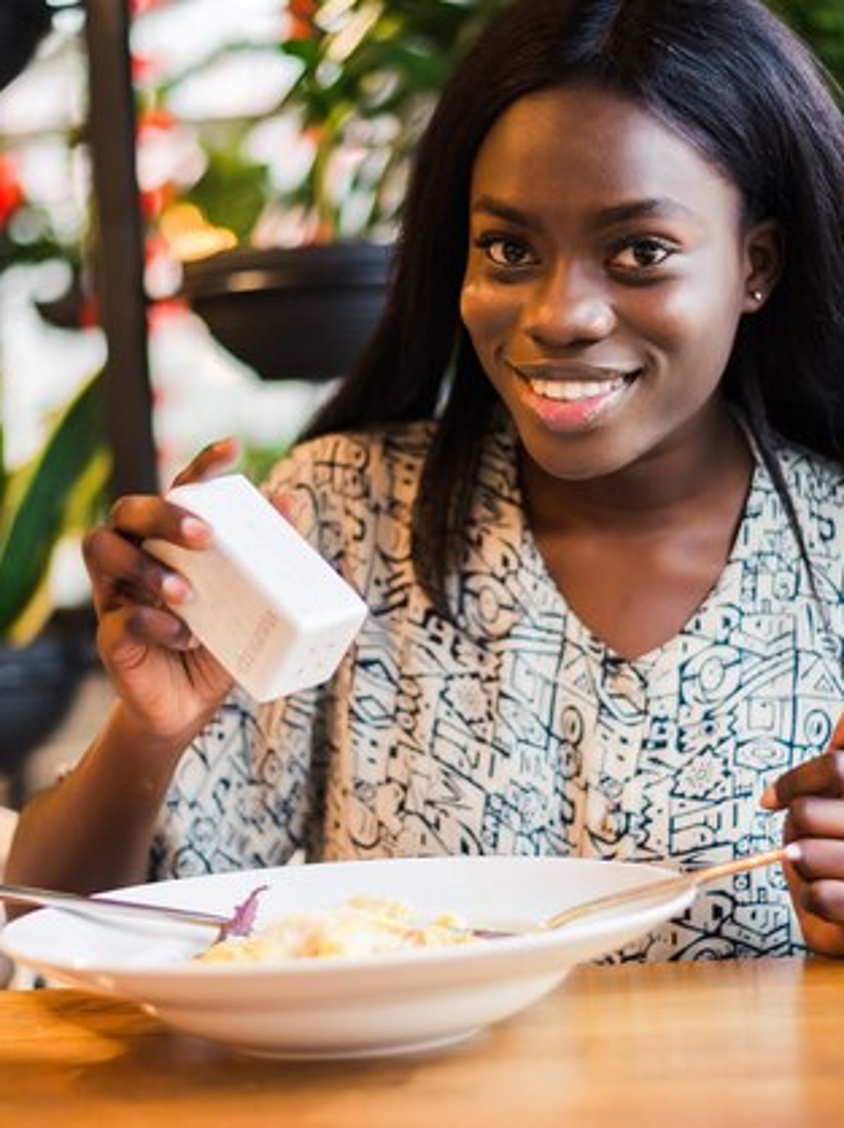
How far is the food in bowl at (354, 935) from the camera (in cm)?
100.6
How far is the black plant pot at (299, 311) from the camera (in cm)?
234.4
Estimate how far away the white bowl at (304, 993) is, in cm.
96.2
